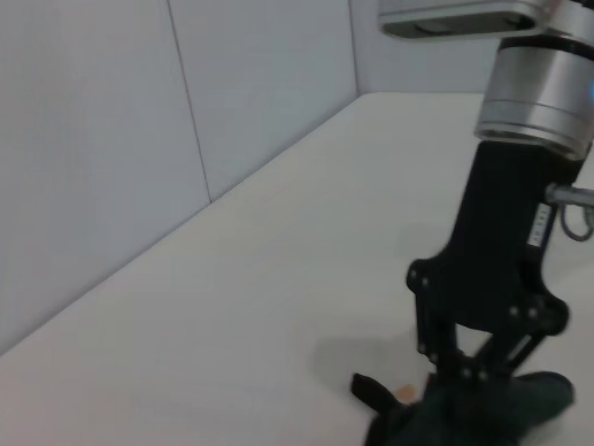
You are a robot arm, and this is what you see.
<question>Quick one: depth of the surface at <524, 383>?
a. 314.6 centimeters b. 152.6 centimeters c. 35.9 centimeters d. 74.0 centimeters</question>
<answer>c</answer>
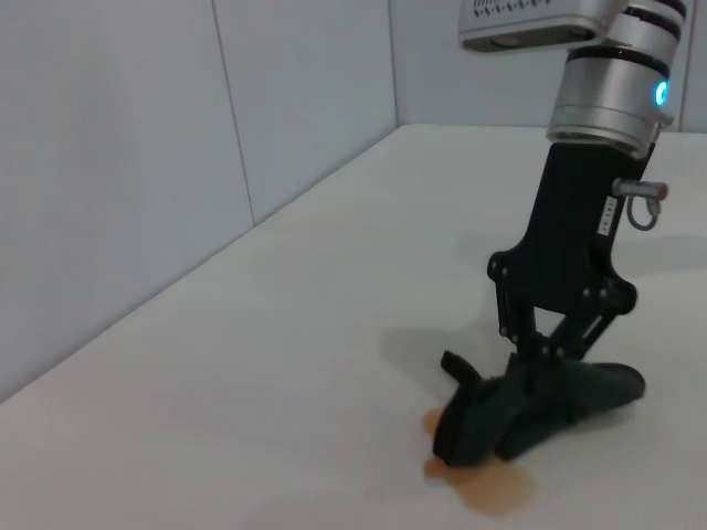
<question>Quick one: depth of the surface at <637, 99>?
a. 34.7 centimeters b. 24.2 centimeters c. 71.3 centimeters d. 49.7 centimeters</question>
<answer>a</answer>
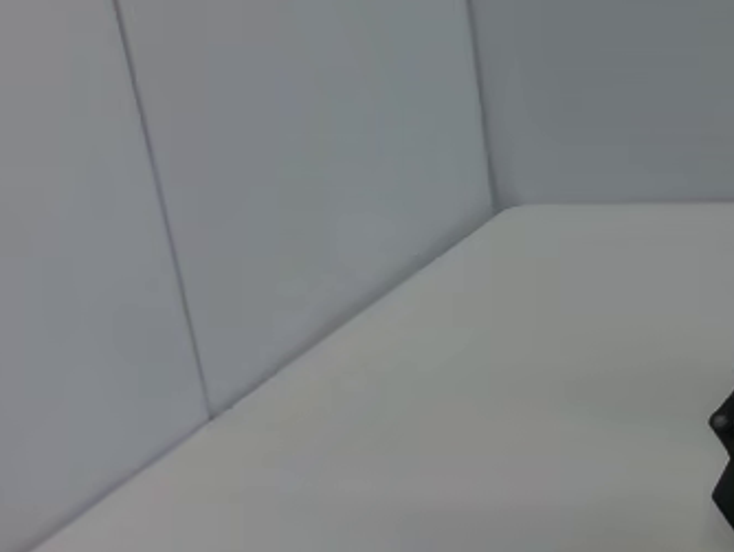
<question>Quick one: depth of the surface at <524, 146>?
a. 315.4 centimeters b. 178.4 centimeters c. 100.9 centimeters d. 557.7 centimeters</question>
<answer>c</answer>
